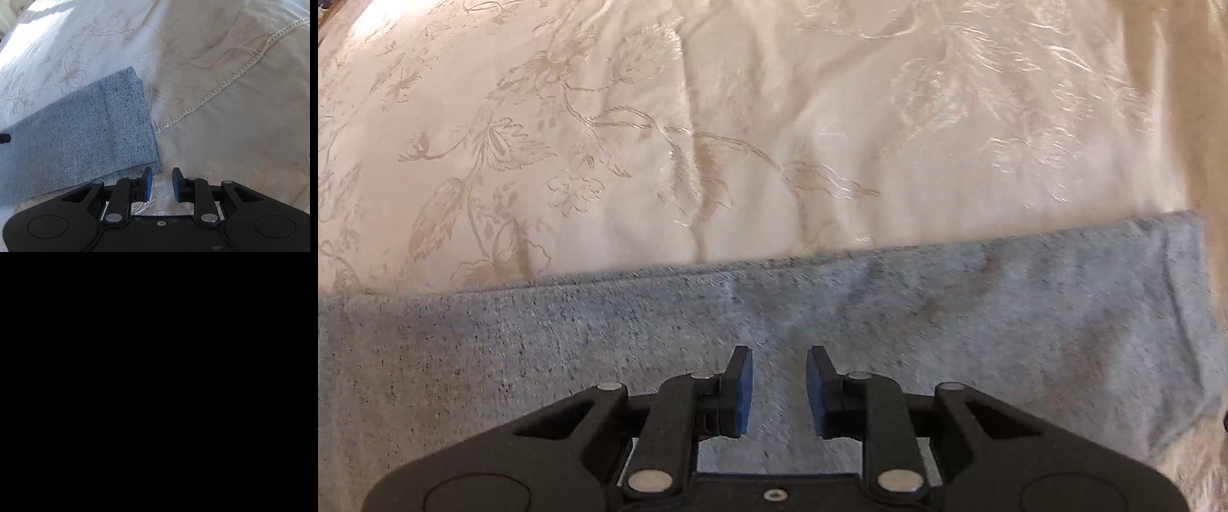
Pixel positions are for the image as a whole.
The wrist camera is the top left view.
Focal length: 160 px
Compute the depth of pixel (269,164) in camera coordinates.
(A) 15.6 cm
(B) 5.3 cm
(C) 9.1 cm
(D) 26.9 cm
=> C
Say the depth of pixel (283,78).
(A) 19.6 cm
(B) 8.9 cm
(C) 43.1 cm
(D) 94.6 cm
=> B
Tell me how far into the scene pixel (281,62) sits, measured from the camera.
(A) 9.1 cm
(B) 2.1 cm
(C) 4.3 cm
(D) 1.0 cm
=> A
